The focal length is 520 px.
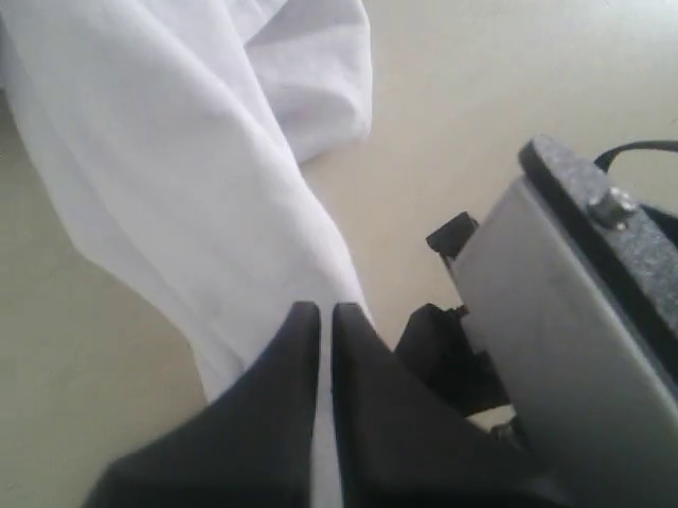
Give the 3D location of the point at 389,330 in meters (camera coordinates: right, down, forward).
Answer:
(0.026, 0.049, 0.255)

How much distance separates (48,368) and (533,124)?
0.268 metres

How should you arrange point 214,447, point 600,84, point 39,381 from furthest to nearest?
point 600,84, point 39,381, point 214,447

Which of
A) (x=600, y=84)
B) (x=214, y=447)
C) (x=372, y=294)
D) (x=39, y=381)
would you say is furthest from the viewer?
(x=600, y=84)

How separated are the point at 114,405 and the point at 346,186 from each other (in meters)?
0.138

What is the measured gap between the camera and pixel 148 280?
0.694ft

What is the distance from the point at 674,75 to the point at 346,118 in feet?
0.787

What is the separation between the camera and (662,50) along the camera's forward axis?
34.1 centimetres

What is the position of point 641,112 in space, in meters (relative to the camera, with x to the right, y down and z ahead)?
(0.191, -0.074, 0.330)

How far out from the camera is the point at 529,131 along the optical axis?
29.7cm

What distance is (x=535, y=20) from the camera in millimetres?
306

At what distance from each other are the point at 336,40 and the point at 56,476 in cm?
21.7

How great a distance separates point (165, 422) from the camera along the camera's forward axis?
0.216 metres

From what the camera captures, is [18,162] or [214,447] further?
[18,162]

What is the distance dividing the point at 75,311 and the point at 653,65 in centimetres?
35.9

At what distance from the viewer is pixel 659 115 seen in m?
0.335

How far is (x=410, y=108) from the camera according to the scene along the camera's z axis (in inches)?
10.66

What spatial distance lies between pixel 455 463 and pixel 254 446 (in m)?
0.025

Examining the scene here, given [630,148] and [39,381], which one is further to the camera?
[630,148]

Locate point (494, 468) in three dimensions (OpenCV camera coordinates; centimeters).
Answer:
(1.9, 2.8, 6.3)

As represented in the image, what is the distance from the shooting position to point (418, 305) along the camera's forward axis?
10.33 inches

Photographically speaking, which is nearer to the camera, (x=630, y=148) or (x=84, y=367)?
(x=84, y=367)

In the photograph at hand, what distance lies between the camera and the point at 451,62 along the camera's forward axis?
0.927ft
